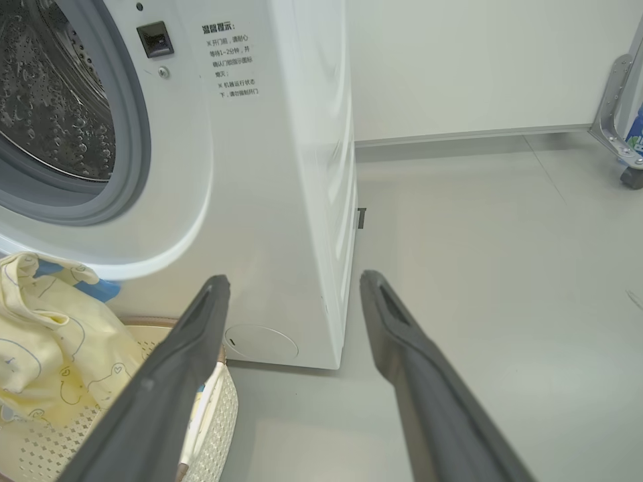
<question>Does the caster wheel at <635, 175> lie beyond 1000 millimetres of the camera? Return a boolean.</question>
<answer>false</answer>
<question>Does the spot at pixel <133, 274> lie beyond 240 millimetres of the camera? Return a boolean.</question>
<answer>true</answer>
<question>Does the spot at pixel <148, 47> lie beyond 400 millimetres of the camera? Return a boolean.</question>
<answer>false</answer>
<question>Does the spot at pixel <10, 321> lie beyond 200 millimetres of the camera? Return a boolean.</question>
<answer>true</answer>
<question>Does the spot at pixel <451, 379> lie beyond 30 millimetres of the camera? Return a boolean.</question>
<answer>true</answer>
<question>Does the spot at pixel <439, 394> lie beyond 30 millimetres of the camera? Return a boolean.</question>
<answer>true</answer>
